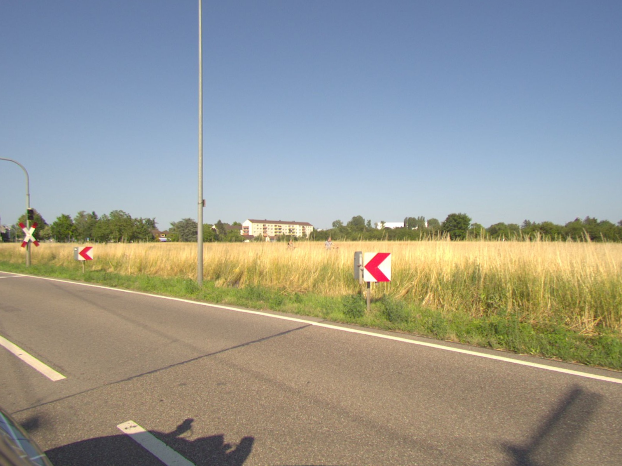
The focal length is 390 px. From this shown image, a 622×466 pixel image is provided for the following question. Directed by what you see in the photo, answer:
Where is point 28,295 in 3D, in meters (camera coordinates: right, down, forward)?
(-7.57, 1.63, 10.47)

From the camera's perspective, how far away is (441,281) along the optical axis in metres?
7.47

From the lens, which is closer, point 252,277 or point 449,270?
point 449,270

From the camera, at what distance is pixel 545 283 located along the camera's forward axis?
5908mm

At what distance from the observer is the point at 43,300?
31.0ft

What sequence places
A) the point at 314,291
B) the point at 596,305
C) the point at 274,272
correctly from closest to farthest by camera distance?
the point at 596,305
the point at 314,291
the point at 274,272

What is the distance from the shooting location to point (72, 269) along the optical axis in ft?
57.0

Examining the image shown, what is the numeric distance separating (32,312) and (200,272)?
17.6ft

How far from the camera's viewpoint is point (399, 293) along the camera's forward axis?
7.77 meters

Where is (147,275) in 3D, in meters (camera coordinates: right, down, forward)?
(-5.99, 1.53, 14.23)

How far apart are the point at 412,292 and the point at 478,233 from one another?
1628mm

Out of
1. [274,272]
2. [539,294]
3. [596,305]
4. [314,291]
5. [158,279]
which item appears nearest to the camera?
[596,305]

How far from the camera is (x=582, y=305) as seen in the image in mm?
5691

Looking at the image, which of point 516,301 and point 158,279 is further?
point 158,279

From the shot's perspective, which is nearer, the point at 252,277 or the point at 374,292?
the point at 374,292

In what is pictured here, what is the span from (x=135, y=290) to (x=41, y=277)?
714 centimetres

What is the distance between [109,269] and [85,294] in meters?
6.34

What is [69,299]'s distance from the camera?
944 cm

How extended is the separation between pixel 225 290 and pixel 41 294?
5068mm

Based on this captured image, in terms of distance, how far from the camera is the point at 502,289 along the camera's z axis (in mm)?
6352

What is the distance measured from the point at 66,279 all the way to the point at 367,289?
1158 centimetres

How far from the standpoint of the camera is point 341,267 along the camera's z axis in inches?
382

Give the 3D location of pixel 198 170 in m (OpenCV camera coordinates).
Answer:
(-3.05, -1.65, 10.55)
